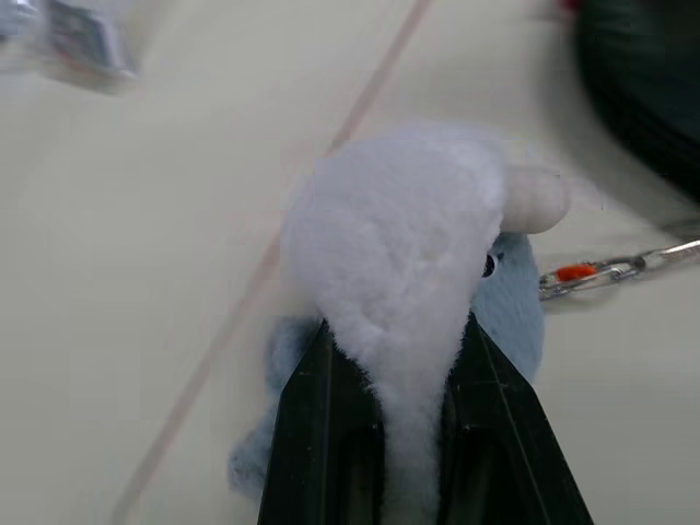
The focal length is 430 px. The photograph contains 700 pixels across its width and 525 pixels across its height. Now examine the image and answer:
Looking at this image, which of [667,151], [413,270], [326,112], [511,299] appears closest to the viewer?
[413,270]

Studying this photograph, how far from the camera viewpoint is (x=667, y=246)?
112 millimetres

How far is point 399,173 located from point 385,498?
5.1 cm

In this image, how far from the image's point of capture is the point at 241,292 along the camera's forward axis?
6.08 inches

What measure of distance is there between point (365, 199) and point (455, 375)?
32 millimetres

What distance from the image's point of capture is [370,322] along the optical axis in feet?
0.211

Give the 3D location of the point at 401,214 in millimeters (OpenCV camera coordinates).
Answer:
(9, -8, 70)

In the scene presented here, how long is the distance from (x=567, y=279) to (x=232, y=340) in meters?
0.105

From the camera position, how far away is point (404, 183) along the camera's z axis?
0.073 meters

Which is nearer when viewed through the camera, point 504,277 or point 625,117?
point 504,277

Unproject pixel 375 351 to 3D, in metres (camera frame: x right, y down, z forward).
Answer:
(0.004, 0.013, 0.063)

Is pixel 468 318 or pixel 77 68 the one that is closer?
pixel 468 318

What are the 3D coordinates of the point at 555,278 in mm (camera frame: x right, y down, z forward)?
(56, 3, 116)

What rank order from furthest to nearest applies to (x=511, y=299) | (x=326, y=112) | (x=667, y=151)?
1. (x=326, y=112)
2. (x=667, y=151)
3. (x=511, y=299)

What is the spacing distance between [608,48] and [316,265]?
0.433 ft

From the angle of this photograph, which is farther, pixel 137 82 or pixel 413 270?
pixel 137 82

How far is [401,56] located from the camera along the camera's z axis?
7.25 inches

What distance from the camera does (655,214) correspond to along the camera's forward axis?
0.117 m

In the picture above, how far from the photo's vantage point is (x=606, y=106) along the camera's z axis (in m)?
0.135

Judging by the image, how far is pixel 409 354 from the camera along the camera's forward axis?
0.063 m

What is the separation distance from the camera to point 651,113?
122 mm
